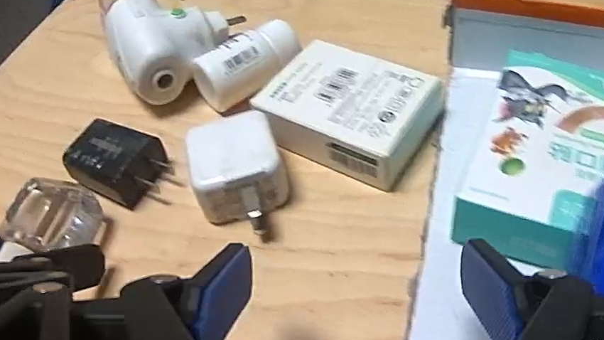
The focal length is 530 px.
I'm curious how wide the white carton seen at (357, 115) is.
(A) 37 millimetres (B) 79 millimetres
(B)
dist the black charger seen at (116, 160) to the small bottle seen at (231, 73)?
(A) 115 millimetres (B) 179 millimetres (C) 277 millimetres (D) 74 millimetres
(D)
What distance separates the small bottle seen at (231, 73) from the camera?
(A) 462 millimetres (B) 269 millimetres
(B)
